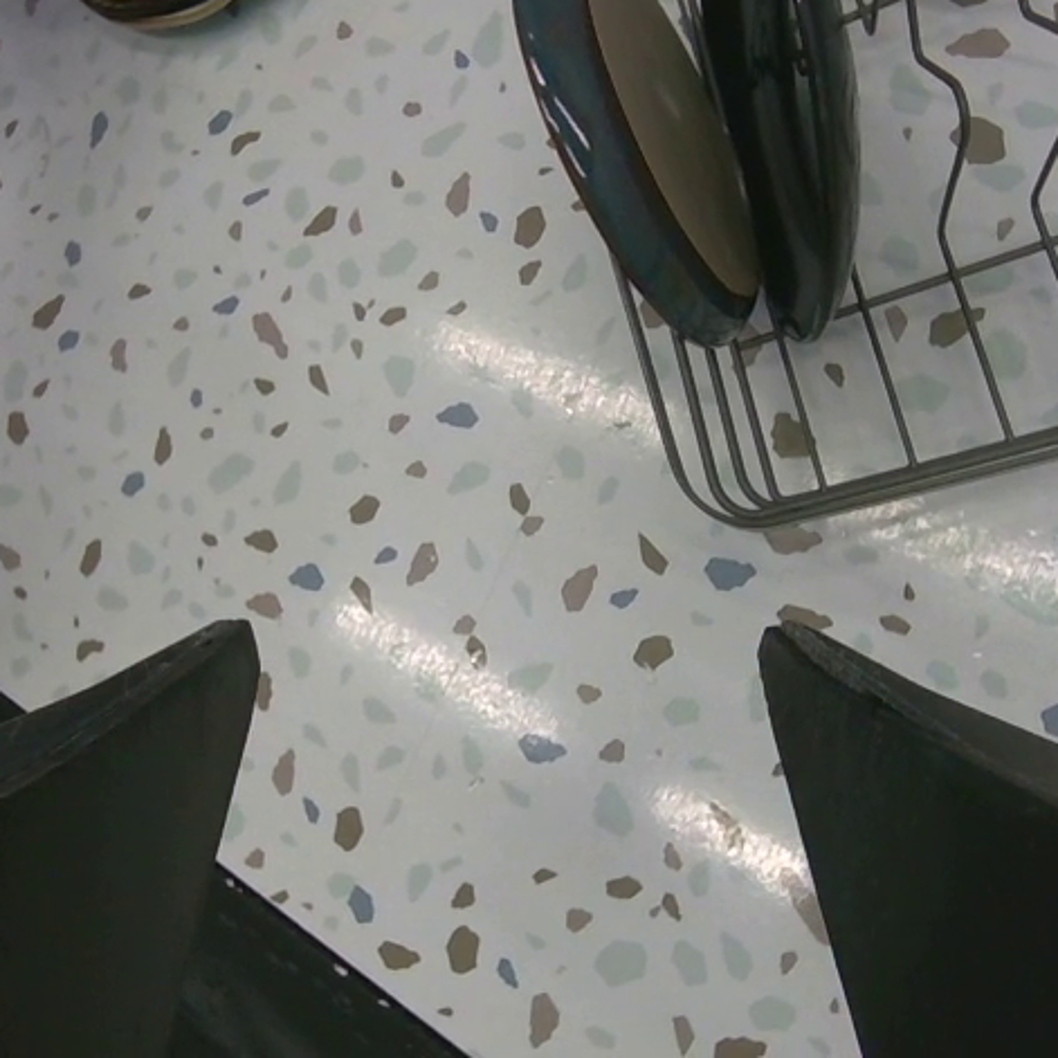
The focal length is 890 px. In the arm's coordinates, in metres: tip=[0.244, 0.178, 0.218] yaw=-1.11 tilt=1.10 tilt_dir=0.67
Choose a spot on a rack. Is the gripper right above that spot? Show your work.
Rack: pixel (1036, 367)
Spot straight below the gripper: (716, 671)
Offset right in the picture ≈ 0.116 m
Offset up in the picture ≈ 0.103 m
Picture right, in the arm's axes = (cos(yaw), sin(yaw)) = (cos(-1.11), sin(-1.11)) = (0.445, -0.896)
Picture up, in the arm's axes = (-sin(yaw), cos(yaw)) = (0.896, 0.445)
Move = offset right × picture right + offset up × picture up = 0.116 × (0.445, -0.896) + 0.103 × (0.896, 0.445) = (0.144, -0.058) m
New position = tip + move = (0.244, 0.178) + (0.144, -0.058) = (0.388, 0.120) m
Length of the move = √(0.144² + (-0.058)²) = 0.155 m
Lined up (within 0.02 m)? 0.155 ≥ 0.02, so no
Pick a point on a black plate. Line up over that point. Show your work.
Black plate: pixel (800, 75)
Spot straight below the gripper: (716, 671)
Offset right in the picture ≈ 0.051 m
Offset up in the picture ≈ 0.143 m
Picture right, in the arm's axes = (cos(yaw), sin(yaw)) = (cos(-1.11), sin(-1.11)) = (0.445, -0.896)
Picture up, in the arm's axes = (-sin(yaw), cos(yaw)) = (0.896, 0.445)
Move = offset right × picture right + offset up × picture up = 0.051 × (0.445, -0.896) + 0.143 × (0.896, 0.445) = (0.151, 0.018) m
New position = tip + move = (0.244, 0.178) + (0.151, 0.018) = (0.395, 0.196) m
Length of the move = √(0.151² + 0.018²) = 0.152 m
Lined up before the move (within 0.02 m)? 0.152 ≥ 0.02, so no
